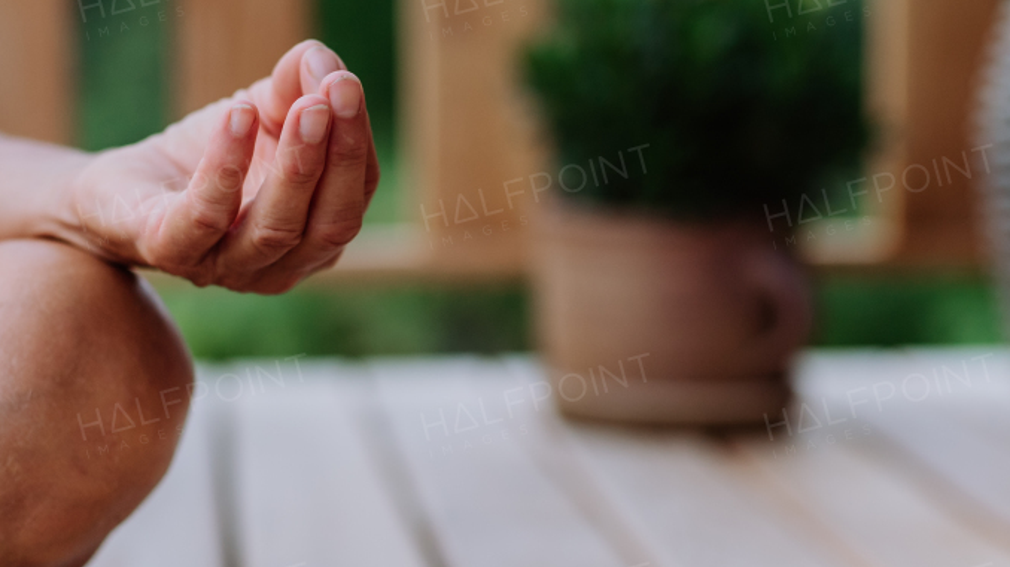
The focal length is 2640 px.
Of the spot at (106, 392) and the spot at (271, 8), nearest the camera position is the spot at (106, 392).
The range from the camera to the green potted plant seen at (684, 188) is 6.1 feet.
Of the terracotta flower pot seen at (665, 317) and the spot at (876, 244), nearest the camera position is the terracotta flower pot seen at (665, 317).
The range from the camera to the spot at (103, 412) is 3.6 feet.
